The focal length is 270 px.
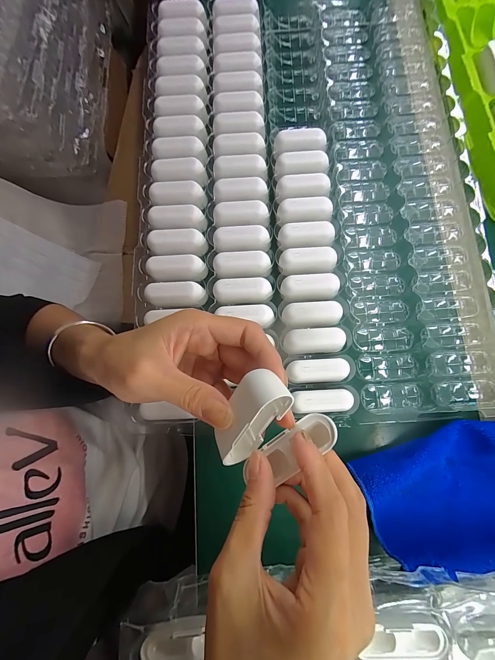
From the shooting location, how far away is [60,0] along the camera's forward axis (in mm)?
747

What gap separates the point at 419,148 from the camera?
33.6cm

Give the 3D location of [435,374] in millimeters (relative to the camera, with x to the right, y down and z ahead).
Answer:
(202, 49, 267)

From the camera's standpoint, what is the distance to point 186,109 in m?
0.365

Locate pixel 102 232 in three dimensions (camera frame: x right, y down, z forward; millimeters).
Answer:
(-369, -245, 764)

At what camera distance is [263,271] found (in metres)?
0.300

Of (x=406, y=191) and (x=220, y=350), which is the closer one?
(x=220, y=350)

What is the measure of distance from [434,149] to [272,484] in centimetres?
42.3

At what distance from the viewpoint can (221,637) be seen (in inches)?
4.48

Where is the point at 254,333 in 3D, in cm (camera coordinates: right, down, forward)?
(0.6, 0.4, 17.7)

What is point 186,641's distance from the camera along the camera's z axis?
18.7cm

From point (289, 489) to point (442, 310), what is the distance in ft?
0.849

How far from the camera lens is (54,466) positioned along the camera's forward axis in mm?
225

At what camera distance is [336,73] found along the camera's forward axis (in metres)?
0.378

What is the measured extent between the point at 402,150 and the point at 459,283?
18.4 centimetres

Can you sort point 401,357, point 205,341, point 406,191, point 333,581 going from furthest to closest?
point 406,191
point 401,357
point 205,341
point 333,581

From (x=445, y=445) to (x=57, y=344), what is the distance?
1.229 feet

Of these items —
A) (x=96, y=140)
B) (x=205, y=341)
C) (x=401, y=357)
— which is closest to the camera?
(x=205, y=341)

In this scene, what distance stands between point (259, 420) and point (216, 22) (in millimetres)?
521

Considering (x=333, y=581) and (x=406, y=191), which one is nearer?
(x=333, y=581)

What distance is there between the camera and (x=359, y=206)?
332 mm

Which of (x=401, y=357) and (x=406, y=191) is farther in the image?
(x=406, y=191)

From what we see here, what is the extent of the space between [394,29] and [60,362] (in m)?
0.605
